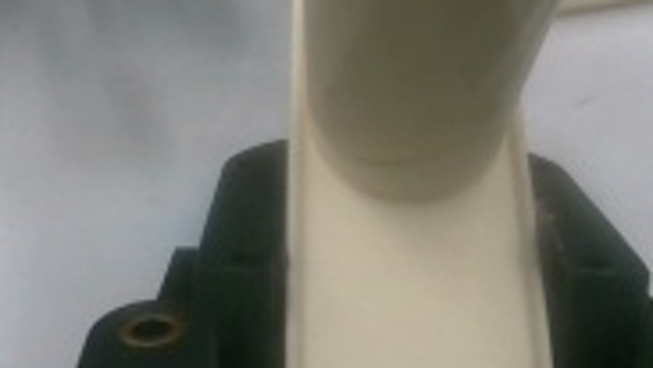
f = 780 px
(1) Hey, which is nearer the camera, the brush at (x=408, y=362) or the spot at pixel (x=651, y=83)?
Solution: brush at (x=408, y=362)
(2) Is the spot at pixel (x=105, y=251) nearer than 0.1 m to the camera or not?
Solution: No.
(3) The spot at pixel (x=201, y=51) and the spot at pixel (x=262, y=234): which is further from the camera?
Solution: spot at pixel (x=201, y=51)
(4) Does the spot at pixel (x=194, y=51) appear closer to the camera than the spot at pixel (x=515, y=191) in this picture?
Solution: No.
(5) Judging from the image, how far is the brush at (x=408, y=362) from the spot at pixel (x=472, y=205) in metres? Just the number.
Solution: 0.022
